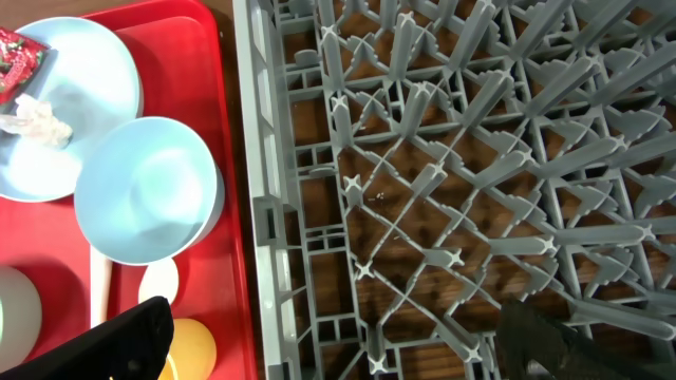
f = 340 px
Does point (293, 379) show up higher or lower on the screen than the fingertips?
lower

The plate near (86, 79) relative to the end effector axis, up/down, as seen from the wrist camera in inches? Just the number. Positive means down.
-1.2

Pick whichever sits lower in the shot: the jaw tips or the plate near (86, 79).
the jaw tips

